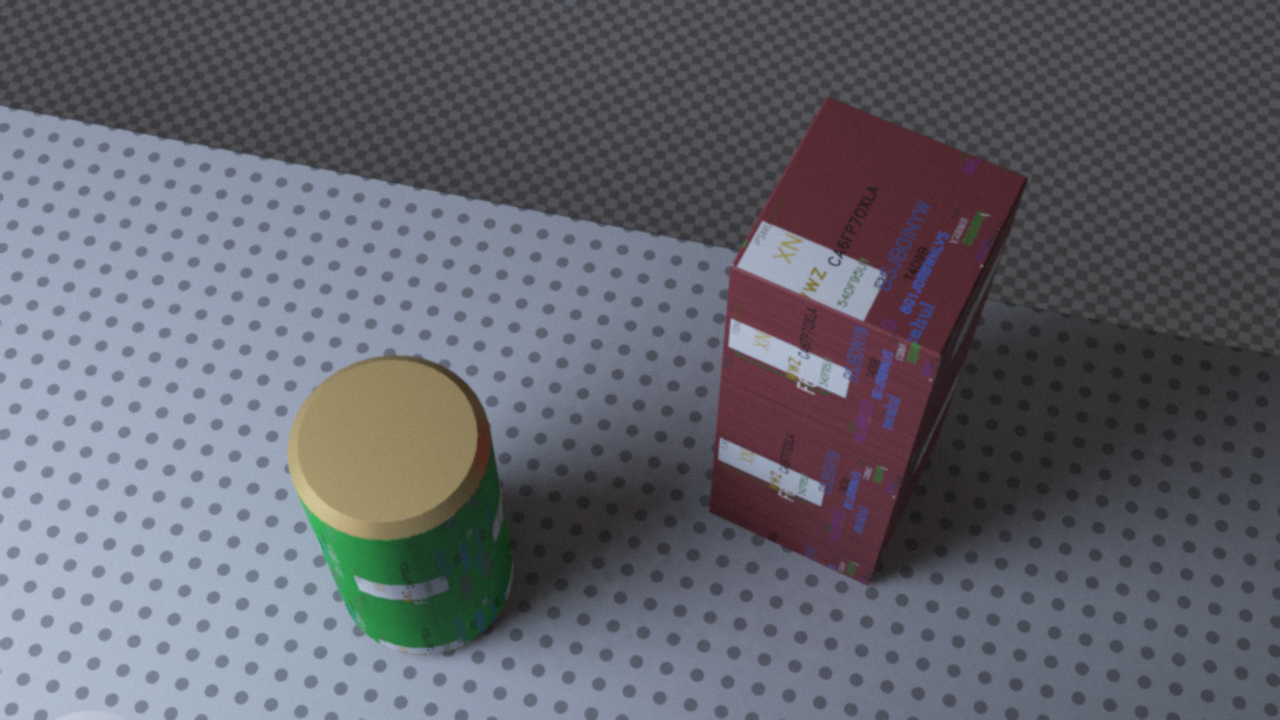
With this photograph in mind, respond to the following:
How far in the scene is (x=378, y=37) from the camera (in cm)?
172.0

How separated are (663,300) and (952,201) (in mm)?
218

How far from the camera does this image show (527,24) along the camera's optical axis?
1.728m

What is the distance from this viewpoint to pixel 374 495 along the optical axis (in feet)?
1.839

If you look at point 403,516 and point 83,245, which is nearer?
point 403,516

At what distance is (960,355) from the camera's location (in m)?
0.601

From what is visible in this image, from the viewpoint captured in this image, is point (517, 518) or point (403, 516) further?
point (517, 518)

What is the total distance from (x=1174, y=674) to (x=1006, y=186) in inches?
8.93

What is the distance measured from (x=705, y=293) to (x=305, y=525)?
0.620ft

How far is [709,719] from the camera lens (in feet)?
2.137

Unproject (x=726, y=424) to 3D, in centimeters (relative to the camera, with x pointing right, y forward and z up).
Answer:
(3.0, 61.6, -2.3)

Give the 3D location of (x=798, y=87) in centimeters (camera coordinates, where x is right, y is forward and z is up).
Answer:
(15.2, 169.2, 26.1)

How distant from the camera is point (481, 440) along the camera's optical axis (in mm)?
571

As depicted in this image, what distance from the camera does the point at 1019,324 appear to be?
0.729 meters

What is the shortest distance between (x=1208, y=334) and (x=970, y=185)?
1104 millimetres

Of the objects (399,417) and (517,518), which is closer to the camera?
(399,417)

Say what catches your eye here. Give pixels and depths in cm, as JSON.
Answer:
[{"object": "box", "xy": [852, 332], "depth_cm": 52.2}]

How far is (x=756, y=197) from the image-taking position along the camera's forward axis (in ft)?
5.358
